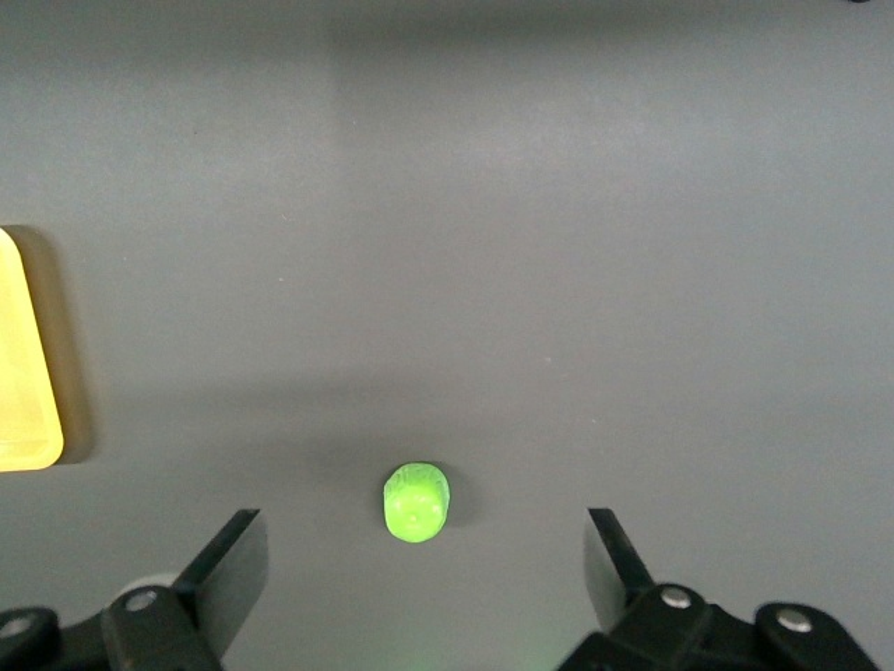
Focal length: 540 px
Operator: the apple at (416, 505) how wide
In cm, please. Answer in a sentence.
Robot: The apple at (416, 505) measures 6.9 cm across.
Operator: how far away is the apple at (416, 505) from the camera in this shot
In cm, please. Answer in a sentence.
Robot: In this image, the depth of the apple at (416, 505) is roughly 54.9 cm.
